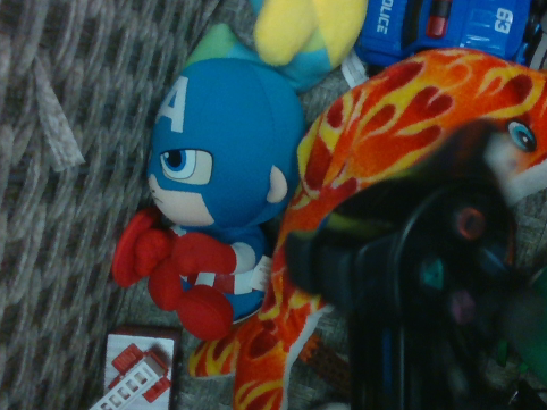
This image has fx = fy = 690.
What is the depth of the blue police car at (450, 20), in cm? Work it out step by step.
Actual size: about 8.9 cm
Edges: (368, 11), (527, 29)
Size in the image = sqrt((527 - 368)^2 + (29 - 11)^2) = 160 px
Distance = focal length * actual size / size in the image = 690 * 8.9 / 160 = 38.4 cm
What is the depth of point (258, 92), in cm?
39.0
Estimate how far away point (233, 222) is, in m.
0.405
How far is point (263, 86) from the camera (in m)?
0.391
